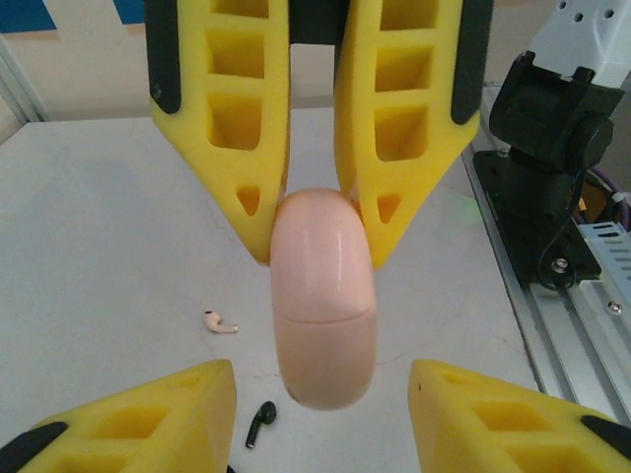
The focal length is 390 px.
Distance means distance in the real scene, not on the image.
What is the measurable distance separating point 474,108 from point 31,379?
1.280 feet

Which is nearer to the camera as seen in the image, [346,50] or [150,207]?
[346,50]

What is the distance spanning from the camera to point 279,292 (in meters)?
0.070

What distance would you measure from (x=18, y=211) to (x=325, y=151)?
0.403 meters

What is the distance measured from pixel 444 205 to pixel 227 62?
385 mm

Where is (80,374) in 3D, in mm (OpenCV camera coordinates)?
(-196, 117, 319)

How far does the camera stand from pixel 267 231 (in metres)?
0.081

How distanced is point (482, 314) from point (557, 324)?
0.057 m

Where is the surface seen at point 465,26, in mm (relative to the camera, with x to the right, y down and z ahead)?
(29, -40, 74)

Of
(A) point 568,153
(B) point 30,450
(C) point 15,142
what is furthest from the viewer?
(C) point 15,142

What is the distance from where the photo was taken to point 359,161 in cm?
7.8

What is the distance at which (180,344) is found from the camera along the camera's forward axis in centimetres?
33.1

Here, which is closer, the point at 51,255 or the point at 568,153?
the point at 568,153

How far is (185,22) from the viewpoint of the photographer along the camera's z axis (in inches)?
2.77

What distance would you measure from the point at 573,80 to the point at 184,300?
1.209 ft

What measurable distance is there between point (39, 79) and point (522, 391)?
851 millimetres

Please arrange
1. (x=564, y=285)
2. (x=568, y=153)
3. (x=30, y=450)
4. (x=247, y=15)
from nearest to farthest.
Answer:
(x=30, y=450), (x=247, y=15), (x=568, y=153), (x=564, y=285)

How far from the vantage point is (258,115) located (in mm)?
79

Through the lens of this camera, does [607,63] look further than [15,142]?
No

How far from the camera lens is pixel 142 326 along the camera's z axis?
1.141 ft

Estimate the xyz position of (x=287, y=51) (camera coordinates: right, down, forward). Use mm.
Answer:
(-5, -35, 73)

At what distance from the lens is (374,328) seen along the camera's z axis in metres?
0.071

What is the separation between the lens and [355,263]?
0.231ft
